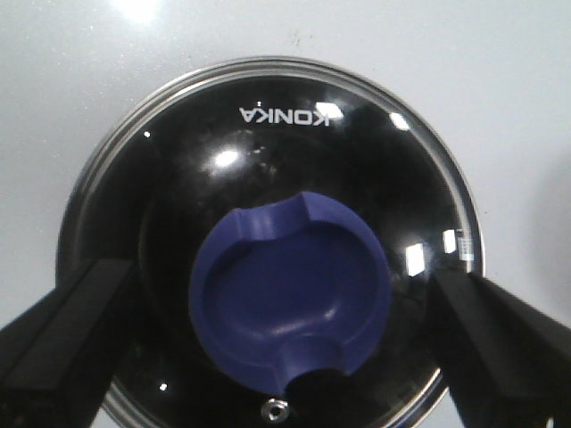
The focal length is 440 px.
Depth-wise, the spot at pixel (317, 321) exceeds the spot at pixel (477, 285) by 2.9 centimetres.
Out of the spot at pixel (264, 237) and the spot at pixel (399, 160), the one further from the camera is the spot at pixel (399, 160).
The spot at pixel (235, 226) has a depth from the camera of 13.2 centimetres.
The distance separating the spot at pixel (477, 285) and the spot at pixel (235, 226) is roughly 6.8 centimetres.
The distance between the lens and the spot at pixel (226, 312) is 13.0 centimetres.
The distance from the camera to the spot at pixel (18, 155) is 25.7 centimetres.
